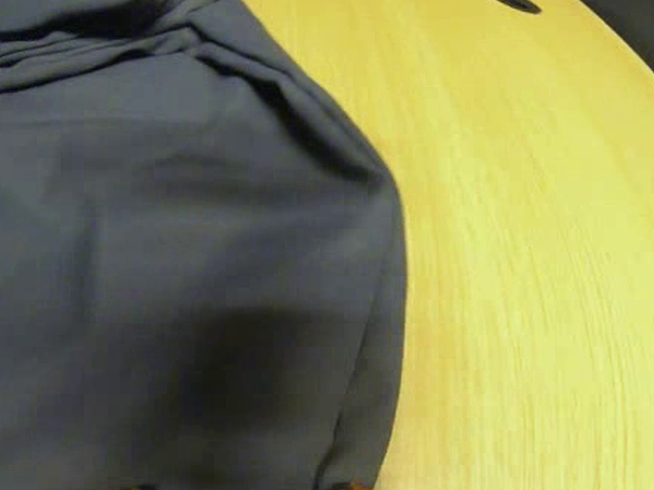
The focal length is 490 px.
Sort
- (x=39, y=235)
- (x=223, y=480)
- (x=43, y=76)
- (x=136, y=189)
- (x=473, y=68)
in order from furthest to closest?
(x=473, y=68)
(x=43, y=76)
(x=136, y=189)
(x=39, y=235)
(x=223, y=480)

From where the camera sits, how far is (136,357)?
0.444ft

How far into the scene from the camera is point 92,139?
18.1 centimetres

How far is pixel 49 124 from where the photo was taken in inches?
6.82

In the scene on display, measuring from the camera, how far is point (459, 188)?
0.212 meters

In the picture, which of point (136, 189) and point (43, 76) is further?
point (43, 76)

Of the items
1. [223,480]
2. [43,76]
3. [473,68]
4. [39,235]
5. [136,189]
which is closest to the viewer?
[223,480]

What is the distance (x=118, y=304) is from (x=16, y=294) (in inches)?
1.47

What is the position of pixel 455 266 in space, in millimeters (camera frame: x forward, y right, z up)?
(185, 52, -9)

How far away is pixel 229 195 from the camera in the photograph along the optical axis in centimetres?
18.0

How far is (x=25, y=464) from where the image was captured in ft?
0.354

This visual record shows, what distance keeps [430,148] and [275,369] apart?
0.477 ft

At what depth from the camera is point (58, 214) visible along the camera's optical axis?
0.505 feet

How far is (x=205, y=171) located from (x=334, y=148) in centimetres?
5.3

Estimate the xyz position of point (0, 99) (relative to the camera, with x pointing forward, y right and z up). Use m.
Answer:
(0.207, -0.174, 0.101)

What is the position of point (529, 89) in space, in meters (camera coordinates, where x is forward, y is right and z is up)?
(0.282, 0.139, 0.119)

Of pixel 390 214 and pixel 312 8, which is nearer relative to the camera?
pixel 390 214

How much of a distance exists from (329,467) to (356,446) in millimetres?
11

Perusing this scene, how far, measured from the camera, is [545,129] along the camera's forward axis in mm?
256

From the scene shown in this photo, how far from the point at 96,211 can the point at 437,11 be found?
32.3 cm

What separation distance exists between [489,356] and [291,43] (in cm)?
22.9

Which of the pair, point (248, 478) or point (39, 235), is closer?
point (248, 478)

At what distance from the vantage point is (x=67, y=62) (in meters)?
0.216
